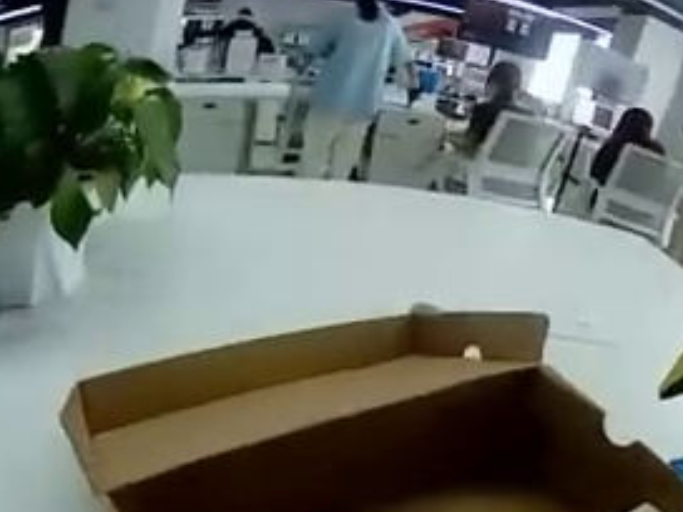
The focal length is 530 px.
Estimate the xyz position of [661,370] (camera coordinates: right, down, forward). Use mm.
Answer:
(385, 121, 546)

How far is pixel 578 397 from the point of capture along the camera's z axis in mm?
309

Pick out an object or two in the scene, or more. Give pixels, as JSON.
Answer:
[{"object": "potted plant", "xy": [33, 166]}]

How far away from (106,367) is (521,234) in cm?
75.1

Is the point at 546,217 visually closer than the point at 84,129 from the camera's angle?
No

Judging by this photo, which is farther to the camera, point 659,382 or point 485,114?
point 485,114

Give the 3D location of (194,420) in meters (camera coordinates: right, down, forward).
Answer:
(-0.099, 0.100, 0.328)

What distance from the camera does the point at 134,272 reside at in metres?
0.635

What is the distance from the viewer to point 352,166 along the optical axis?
297.3 cm

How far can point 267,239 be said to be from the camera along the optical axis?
0.759 meters

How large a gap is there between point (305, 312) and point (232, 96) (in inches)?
106.54

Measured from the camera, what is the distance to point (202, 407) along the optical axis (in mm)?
368

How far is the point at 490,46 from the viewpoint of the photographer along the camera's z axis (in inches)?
117.08

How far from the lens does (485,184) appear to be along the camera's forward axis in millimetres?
2603

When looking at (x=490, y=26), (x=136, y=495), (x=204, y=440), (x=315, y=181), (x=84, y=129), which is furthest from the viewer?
(x=490, y=26)

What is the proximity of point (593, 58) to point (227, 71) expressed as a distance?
10.811ft

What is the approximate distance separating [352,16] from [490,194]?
3.890 ft

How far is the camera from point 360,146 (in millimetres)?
2899
